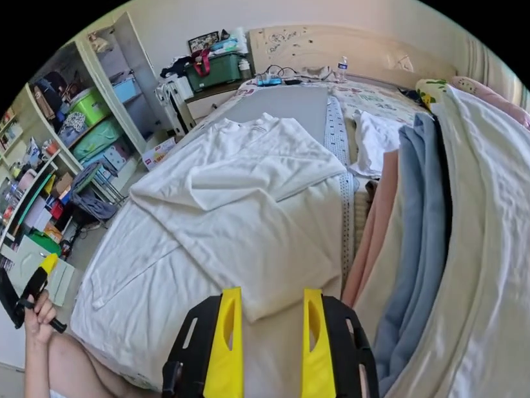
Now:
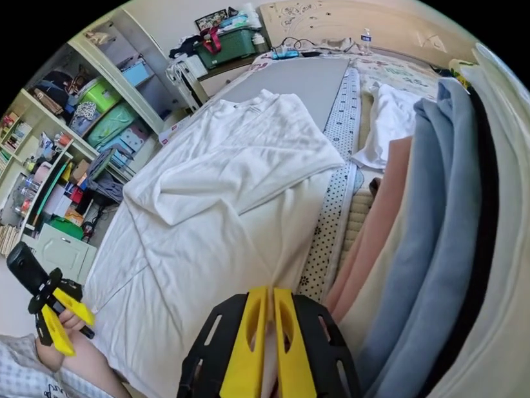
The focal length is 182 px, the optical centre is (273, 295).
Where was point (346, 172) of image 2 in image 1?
[346, 178]
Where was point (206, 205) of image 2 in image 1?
[241, 194]
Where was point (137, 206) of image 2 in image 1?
[153, 201]
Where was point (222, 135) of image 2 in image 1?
[234, 147]
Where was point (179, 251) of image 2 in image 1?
[218, 230]
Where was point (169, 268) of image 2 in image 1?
[207, 246]
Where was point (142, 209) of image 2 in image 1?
[161, 203]
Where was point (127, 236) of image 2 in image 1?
[142, 228]
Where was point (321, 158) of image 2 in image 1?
[331, 166]
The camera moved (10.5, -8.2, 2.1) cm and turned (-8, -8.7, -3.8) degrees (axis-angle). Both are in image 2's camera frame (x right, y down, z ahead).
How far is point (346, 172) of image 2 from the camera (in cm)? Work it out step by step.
Same point in image 1: (346, 178)
Lens distortion: too large to triangulate
Depth by eye ≈ 24.0 cm
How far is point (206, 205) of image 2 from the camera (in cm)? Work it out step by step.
Same point in image 1: (241, 194)
Lens distortion: too large to triangulate
Depth by eye ≈ 26.6 cm
